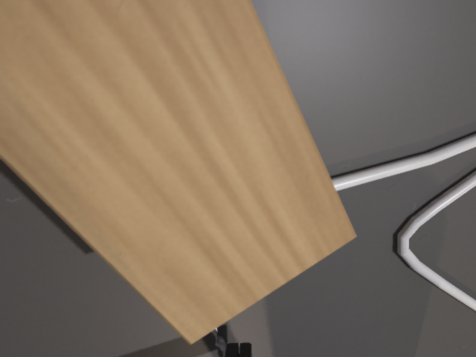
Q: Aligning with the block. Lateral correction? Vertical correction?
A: 0.7 cm left and 8.9 cm up.
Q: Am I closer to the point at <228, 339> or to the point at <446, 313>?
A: It's the point at <228, 339> that's closer.
